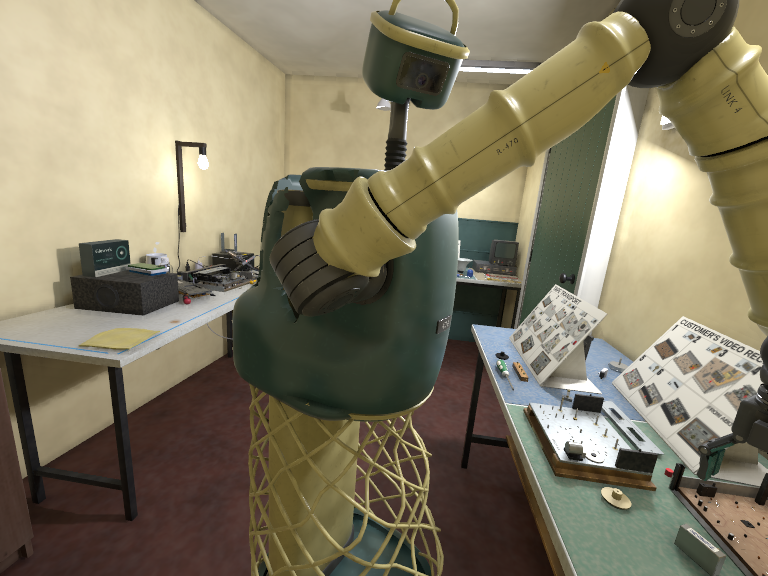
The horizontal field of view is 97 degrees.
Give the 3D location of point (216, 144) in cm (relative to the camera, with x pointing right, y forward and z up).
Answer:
(-120.4, 244.9, 103.2)

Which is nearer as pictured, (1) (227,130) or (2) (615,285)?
(2) (615,285)

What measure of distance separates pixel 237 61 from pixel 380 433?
2.833 m

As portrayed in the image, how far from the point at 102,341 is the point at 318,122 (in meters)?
2.750

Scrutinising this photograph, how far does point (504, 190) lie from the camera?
322.8cm

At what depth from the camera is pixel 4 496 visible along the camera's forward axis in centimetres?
109.8

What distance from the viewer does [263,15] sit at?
2215 mm

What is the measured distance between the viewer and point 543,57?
247.5 cm

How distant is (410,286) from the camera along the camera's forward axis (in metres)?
0.602

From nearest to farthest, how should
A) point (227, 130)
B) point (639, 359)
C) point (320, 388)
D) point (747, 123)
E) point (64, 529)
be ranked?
point (747, 123)
point (320, 388)
point (639, 359)
point (64, 529)
point (227, 130)

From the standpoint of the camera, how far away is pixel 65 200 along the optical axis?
5.088 feet

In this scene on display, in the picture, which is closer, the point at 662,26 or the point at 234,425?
the point at 662,26

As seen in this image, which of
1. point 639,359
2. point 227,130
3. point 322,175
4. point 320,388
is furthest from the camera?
point 227,130

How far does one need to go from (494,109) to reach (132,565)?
5.806ft

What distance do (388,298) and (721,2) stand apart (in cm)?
51.3

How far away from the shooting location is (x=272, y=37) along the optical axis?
2.510 m

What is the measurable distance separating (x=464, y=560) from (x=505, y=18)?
9.131 ft

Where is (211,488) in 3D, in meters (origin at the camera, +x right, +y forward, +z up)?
(-0.785, 1.551, -0.913)

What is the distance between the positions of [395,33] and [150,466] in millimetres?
2035

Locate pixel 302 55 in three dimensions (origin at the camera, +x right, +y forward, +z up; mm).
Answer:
(-665, 2779, 1897)

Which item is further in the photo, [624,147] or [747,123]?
[624,147]

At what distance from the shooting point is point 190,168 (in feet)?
7.355

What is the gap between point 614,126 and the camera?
1.487m
